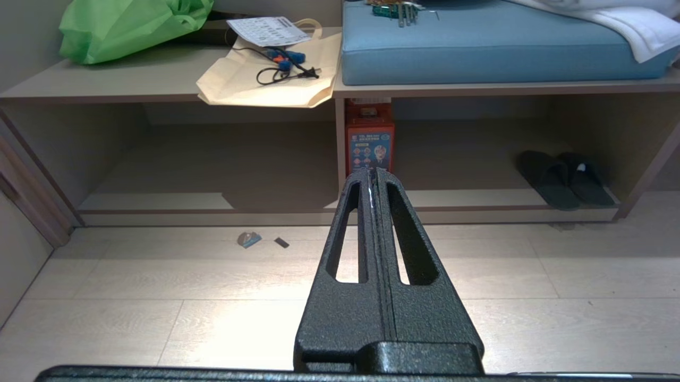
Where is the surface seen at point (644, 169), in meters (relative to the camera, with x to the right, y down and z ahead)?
(0.796, -0.063, 0.896)

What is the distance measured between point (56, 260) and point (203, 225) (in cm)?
40.9

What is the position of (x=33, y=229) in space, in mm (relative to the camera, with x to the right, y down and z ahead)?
(-847, 101, 938)

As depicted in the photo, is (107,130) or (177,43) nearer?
(177,43)

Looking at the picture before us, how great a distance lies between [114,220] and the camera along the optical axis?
1.033m

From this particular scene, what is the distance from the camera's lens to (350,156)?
1.004 meters

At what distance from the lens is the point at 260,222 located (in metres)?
1.027

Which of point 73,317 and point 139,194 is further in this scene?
point 139,194

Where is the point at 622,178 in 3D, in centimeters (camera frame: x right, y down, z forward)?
(79.8, -4.4, 96.6)

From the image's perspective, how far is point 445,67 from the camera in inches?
29.85

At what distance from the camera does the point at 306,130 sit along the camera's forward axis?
4.219ft

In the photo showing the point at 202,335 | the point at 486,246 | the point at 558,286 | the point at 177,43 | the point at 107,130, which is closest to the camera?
the point at 202,335

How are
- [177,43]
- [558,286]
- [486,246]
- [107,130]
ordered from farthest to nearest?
[107,130]
[177,43]
[486,246]
[558,286]

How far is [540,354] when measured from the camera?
0.734 m

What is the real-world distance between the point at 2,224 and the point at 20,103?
31.0cm

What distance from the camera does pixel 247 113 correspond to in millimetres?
1325

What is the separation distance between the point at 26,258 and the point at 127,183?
1.049 feet

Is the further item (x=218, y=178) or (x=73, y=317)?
(x=218, y=178)

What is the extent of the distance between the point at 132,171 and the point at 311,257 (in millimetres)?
695

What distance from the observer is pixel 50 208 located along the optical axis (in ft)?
3.179

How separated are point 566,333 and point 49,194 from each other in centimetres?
137.4

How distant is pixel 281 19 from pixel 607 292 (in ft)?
3.862

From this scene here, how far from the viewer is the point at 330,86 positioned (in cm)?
76.0
